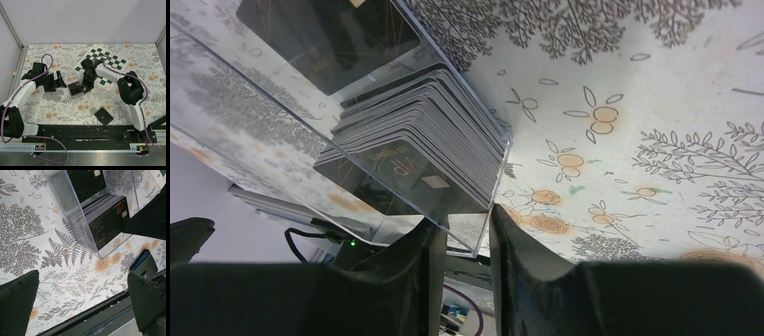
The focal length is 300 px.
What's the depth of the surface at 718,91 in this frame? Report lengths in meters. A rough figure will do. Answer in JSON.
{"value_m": 0.10}
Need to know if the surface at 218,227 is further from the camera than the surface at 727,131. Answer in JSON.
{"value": true}
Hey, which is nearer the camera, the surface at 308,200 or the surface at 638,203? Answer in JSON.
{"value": "surface at 638,203"}
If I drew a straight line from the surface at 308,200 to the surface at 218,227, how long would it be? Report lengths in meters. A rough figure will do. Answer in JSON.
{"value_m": 0.30}
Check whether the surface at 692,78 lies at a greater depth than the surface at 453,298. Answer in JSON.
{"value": false}
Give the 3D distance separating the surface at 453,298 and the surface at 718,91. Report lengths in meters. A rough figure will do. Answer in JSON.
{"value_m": 0.63}
